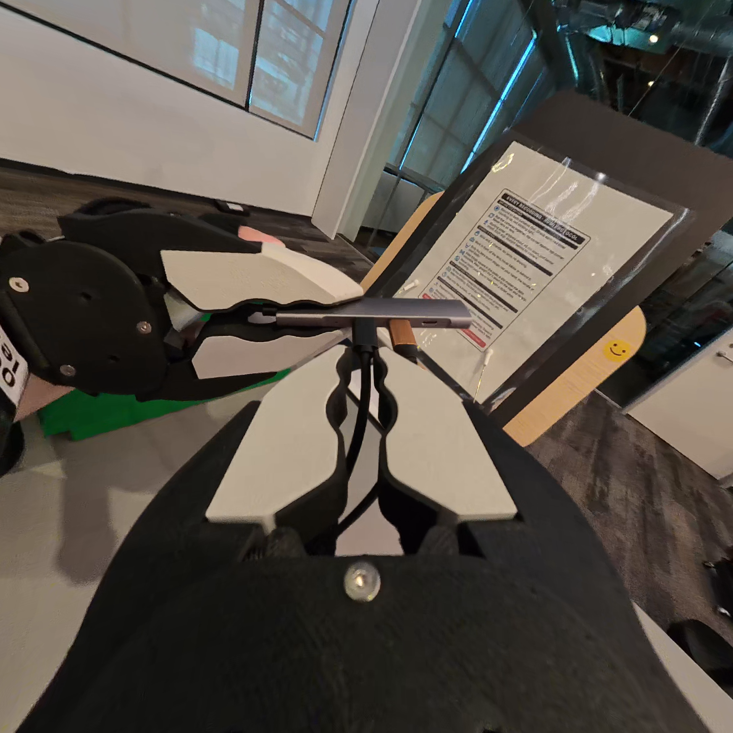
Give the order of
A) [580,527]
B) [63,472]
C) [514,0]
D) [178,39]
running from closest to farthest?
[580,527]
[63,472]
[178,39]
[514,0]

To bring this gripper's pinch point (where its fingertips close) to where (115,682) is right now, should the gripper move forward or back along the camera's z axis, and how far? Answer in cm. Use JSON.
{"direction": "back", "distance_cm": 10.5}

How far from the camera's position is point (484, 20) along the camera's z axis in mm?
3388

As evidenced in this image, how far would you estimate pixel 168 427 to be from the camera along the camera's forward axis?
371mm

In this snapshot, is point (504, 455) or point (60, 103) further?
point (60, 103)

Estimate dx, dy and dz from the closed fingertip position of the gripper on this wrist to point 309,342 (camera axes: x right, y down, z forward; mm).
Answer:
(-29, -6, 18)

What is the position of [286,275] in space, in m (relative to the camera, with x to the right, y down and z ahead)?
(-0.037, -0.043, 0.144)

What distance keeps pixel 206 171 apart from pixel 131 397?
2970mm

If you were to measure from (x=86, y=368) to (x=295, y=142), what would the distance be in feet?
11.354

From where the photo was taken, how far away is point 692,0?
2326mm

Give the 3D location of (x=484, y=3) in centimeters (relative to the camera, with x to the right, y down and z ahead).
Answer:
(125.3, -384.7, 326.0)

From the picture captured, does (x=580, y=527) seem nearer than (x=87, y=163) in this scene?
Yes

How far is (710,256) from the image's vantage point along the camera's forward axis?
357.3 centimetres

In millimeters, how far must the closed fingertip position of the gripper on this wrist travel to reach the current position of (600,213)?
381

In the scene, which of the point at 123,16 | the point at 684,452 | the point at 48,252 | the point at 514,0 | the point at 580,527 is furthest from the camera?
the point at 514,0

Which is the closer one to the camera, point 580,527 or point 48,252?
point 580,527

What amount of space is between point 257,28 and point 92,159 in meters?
1.495

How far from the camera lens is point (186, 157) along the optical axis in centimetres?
239.1

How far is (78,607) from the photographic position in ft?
0.783

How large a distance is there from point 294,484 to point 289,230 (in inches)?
133.15

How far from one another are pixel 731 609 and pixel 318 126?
440.4 cm

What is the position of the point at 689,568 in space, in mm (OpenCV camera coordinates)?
(1842, 1152, 1753)

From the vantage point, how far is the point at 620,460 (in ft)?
7.870

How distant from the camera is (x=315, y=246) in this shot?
119.76 inches

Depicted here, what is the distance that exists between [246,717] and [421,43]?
3.953m

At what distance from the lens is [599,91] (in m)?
4.331

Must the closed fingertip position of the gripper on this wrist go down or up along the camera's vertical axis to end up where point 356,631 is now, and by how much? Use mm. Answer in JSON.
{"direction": "down", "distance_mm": 45}
